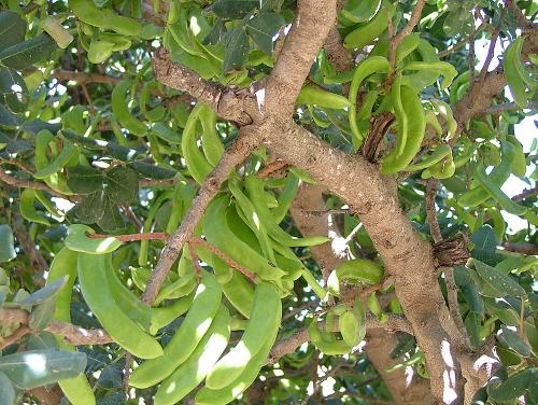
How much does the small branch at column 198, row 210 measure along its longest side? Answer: 0.7 ft
